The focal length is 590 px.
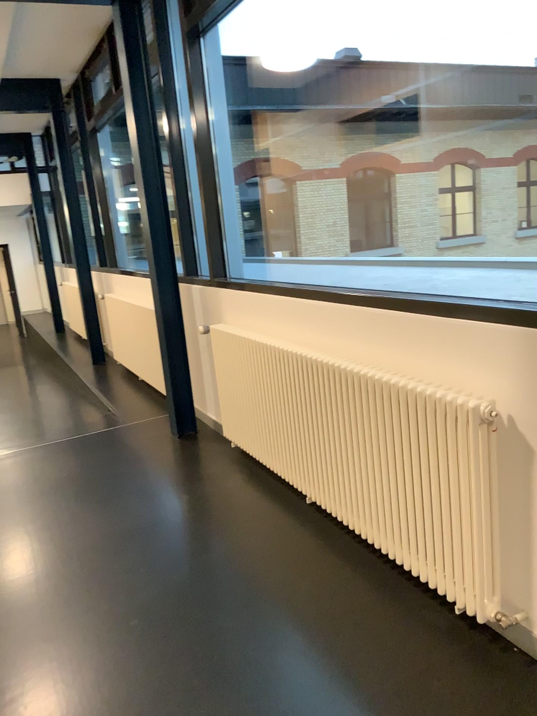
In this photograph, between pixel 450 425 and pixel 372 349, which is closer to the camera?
pixel 450 425

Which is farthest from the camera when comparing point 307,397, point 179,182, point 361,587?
point 179,182

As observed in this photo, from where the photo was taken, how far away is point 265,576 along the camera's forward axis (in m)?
2.44

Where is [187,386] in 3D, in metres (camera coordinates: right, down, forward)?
(-0.55, 0.25, 4.12)

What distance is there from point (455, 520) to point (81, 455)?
2.80m

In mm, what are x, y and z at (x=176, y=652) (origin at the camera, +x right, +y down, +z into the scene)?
(-315, 1044, 2057)

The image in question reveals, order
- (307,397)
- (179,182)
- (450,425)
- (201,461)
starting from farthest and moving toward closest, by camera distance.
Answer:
(179,182)
(201,461)
(307,397)
(450,425)

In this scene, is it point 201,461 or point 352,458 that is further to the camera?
point 201,461

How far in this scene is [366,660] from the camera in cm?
194

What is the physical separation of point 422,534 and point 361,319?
2.80ft

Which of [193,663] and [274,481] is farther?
[274,481]

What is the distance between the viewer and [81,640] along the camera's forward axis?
2160 millimetres

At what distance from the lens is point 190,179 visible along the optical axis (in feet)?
12.8

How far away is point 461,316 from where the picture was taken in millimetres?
1937

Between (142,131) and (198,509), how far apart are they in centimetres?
242

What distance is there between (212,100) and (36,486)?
262 cm

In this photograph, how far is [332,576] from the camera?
2.40 m

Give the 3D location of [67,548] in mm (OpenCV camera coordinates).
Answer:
(-949, 940, 2818)

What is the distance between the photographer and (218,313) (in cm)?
388

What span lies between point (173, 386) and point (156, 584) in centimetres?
177

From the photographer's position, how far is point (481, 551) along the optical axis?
1.91m

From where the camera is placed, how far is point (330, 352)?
2.60 m

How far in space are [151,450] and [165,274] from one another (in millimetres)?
1185
